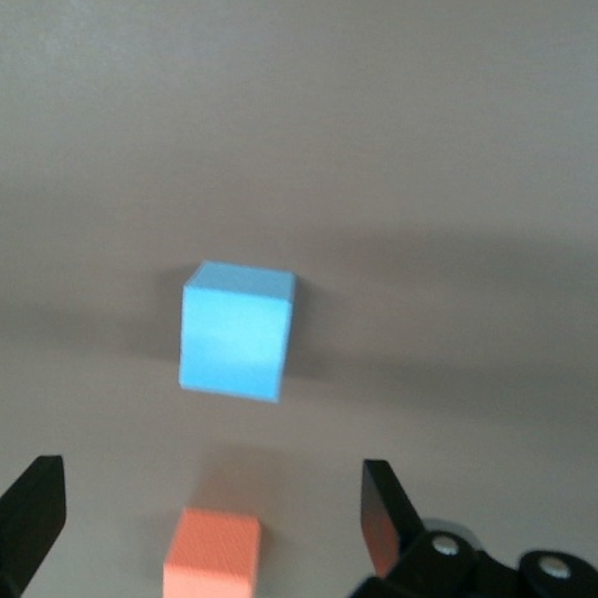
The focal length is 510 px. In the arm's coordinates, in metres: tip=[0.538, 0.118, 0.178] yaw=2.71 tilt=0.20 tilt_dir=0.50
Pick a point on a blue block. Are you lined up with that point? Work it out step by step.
Blue block: pixel (238, 304)
Going straight down, the gripper lands at: (256, 332)
Error right in the image ≈ -0.009 m
Error up in the image ≈ 0.016 m
Image right, in the arm's axes = (cos(yaw), sin(yaw)) = (cos(2.71), sin(2.71)) = (-0.908, 0.418)
Image up, in the arm's axes = (-sin(yaw), cos(yaw)) = (-0.418, -0.908)
Move = error right * image right + error up * image up = -0.009 * (-0.908, 0.418) + 0.016 * (-0.418, -0.908) = (0.001, -0.018) m
Target = tip + move = (0.538, 0.118) + (0.001, -0.018) = (0.539, 0.100) m
Length of the move = sqrt(0.001^2 + (-0.018)^2) = 0.018 m
Lined up (within 0.02 m)? 0.018 < 0.02, so yes
